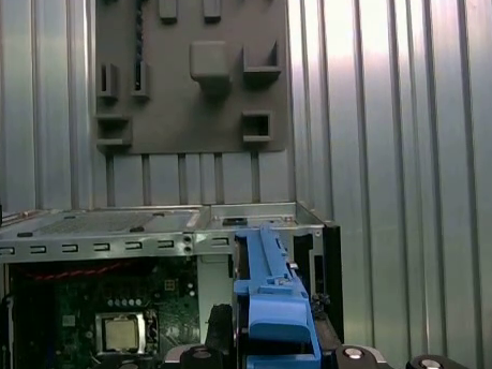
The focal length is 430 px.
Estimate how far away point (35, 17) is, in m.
0.467
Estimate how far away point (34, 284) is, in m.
0.409
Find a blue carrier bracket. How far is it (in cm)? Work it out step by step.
Location: (279, 314)
Edges: (247, 316), (310, 309)
Span in pixels = √((310 - 247)² + (316 - 309)²) = 63 px
True span ≈ 1.9 cm
Distance from the camera = focal length · true span / span in pixels = 430 · 1.9 / 63 = 13.0 cm
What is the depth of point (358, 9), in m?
0.471
